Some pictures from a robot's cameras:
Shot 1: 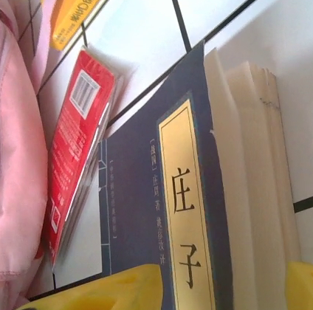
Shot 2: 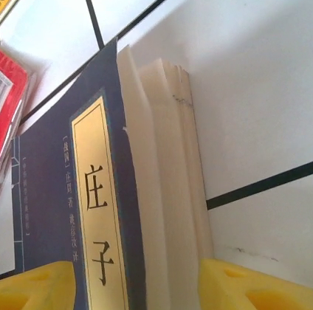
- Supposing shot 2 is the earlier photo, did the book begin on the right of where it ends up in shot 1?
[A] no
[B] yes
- A
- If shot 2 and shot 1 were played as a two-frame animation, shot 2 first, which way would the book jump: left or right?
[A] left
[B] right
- B
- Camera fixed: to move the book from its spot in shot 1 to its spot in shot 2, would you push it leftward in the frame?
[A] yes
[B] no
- A
